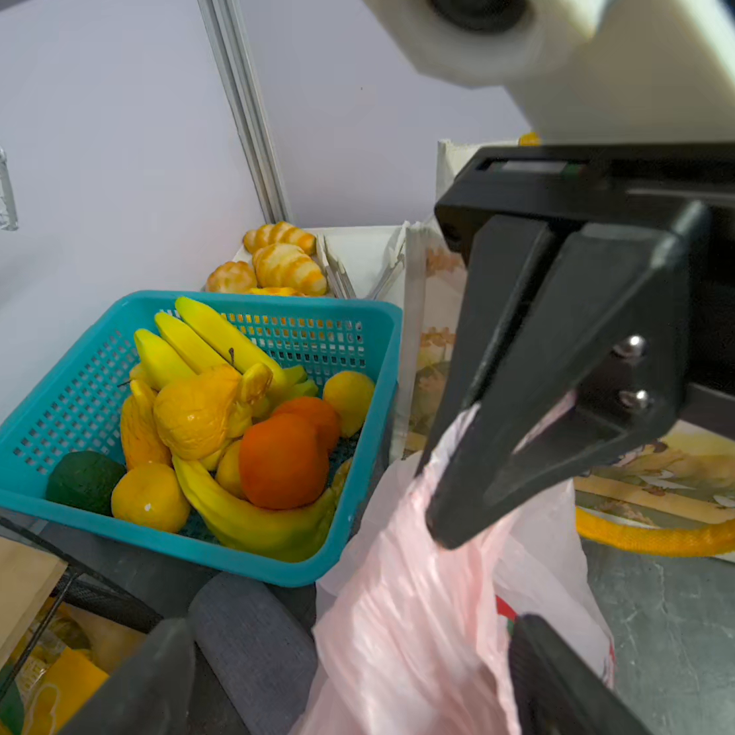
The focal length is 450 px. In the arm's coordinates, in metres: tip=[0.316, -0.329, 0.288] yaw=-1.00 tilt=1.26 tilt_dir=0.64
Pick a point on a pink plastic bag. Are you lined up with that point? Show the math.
Pink plastic bag: at (437, 624)
Spot straight below the gripper: (346, 663)
Error right in the picture ≈ 0.020 m
Error up in the picture ≈ 0.006 m
Picture right, in the arm's axes = (cos(yaw), sin(yaw)) = (cos(-1.00), sin(-1.00)) = (0.540, -0.841)
Picture up, in the arm's axes = (-sin(yaw), cos(yaw)) = (0.841, 0.540)
Move = error right × picture right + error up × picture up = 0.020 × (0.540, -0.841) + 0.006 × (0.841, 0.540) = (0.016, -0.014) m
Target = tip + move = (0.316, -0.329) + (0.016, -0.014) = (0.332, -0.343) m
Distance to move = √(0.016² + (-0.014)²) = 0.021 m
Lined up (within 0.02 m)? 0.021 ≥ 0.02, so no
